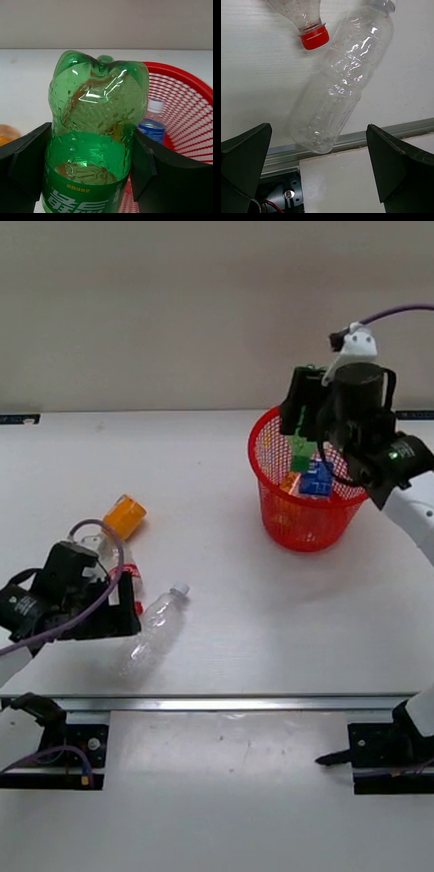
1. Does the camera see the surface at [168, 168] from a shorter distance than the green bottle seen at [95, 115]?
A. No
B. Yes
B
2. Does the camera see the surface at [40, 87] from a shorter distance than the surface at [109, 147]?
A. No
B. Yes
A
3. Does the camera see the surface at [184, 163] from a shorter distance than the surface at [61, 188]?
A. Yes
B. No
A
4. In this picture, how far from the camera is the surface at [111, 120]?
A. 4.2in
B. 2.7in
A
